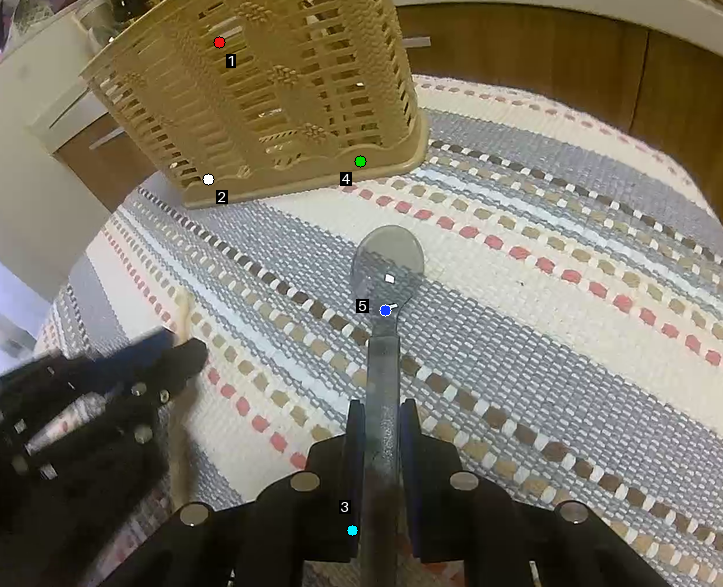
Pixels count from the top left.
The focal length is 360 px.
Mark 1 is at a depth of 131 mm.
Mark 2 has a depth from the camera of 221 mm.
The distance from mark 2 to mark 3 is 227 mm.
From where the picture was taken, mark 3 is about 65 mm away.
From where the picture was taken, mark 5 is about 153 mm away.
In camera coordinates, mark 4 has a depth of 196 mm.
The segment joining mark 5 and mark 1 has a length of 153 mm.
